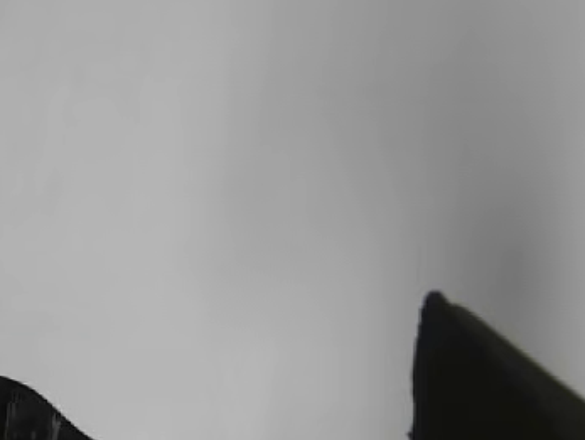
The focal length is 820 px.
What's the depth to the spot at pixel [187, 280]? (in inches) Return JSON.
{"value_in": 15.1}
What is the depth value of the spot at pixel [29, 246]? (in inches) Return JSON.
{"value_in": 15.1}
Estimate the camera's range to the spot at pixel [103, 107]. (in inches) Return JSON.
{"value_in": 15.3}
Give me the depth of the spot at pixel [528, 437]. (in inches) Return JSON.
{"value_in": 3.5}
what is distance of the spot at pixel [78, 236] to the camera
(in inches) Return JSON.
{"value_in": 15.1}
How far into the scene is the spot at pixel [326, 105], counting from the camera? (in inches) Return JSON.
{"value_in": 15.2}
Give the depth of the spot at pixel [292, 32] relative to the camera. (in inches) Return JSON.
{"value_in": 15.3}
Between the spot at pixel [29, 246] and the spot at pixel [292, 32], what's the distance? (in inches) Return JSON.
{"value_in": 6.3}
